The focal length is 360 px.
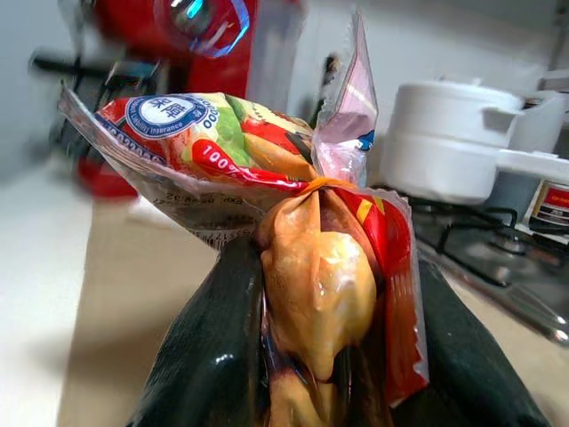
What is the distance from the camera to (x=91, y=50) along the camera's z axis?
0.414 meters

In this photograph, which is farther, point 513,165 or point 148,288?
point 513,165

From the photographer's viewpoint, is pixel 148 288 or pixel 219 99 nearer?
pixel 219 99

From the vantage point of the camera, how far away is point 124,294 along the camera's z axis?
0.241 m

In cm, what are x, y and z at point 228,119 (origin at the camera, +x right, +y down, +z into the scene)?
(-1.6, -2.6, 10.1)

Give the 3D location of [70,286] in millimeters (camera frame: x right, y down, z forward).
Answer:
(-143, 48, 240)

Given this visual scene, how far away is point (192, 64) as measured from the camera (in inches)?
15.59

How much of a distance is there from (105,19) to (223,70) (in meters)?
0.125

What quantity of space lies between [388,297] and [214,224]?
60 millimetres

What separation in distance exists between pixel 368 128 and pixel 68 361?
17.9cm

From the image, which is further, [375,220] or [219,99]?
[219,99]

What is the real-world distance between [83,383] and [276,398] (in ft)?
0.476

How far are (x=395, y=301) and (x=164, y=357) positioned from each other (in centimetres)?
4.1

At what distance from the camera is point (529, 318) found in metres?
0.303

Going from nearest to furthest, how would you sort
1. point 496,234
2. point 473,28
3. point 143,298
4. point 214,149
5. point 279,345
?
point 279,345, point 214,149, point 143,298, point 496,234, point 473,28

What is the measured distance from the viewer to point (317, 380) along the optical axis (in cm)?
6.4

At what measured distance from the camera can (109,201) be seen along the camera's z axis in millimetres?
402

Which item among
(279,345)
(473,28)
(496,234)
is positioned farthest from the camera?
(473,28)

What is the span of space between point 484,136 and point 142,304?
0.493 m

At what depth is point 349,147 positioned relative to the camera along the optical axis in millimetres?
99

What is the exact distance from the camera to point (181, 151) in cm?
9.2

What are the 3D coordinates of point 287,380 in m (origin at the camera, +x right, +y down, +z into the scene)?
(0.000, 0.030, 0.065)

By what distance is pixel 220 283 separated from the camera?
0.068 m
